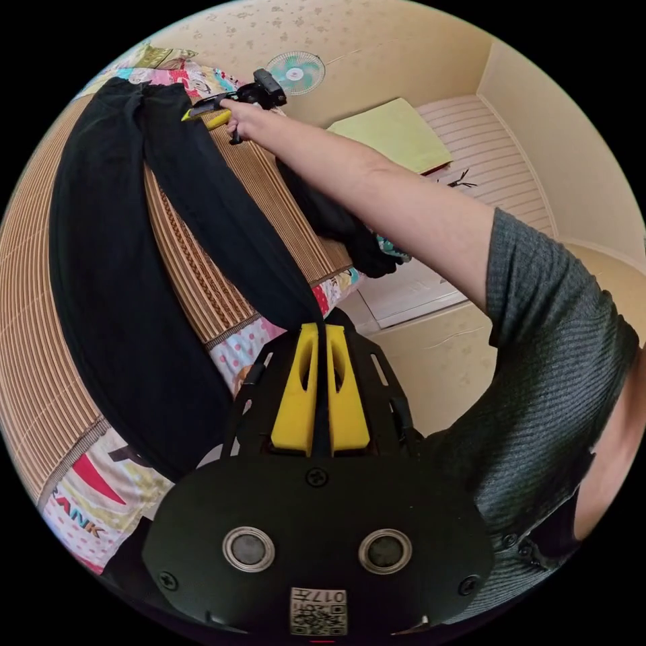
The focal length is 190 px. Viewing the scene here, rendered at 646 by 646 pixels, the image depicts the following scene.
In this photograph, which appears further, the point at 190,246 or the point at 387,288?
the point at 387,288

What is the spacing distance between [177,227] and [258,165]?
377mm

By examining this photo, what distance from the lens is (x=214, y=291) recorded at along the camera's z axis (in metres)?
0.231

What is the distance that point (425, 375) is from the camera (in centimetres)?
106.8

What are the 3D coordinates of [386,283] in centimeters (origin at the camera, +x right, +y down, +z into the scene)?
(74.3, -56.8, 222.8)

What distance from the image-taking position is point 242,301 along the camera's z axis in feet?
0.865

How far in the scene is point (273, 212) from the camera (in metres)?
0.398

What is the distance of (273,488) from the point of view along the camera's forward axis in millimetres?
42

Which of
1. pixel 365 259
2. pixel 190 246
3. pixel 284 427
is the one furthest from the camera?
pixel 365 259

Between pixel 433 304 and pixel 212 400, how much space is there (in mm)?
2535

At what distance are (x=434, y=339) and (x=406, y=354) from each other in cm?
24.8

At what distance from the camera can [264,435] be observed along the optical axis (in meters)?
0.062

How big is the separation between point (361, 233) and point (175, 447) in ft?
2.584

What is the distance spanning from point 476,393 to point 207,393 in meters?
1.065

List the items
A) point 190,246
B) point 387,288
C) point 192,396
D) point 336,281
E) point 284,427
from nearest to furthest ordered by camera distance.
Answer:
point 284,427, point 192,396, point 190,246, point 336,281, point 387,288

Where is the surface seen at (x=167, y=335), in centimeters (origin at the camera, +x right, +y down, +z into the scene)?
(-16.7, 0.6, 15.9)

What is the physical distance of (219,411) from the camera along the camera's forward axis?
0.197m

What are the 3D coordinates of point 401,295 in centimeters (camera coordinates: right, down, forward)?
(94.8, -43.0, 226.4)

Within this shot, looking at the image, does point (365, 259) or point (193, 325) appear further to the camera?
point (365, 259)

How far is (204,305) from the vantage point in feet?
0.704

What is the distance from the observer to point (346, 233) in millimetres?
641

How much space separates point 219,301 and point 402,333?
1.642 meters

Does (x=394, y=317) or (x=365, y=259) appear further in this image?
(x=394, y=317)
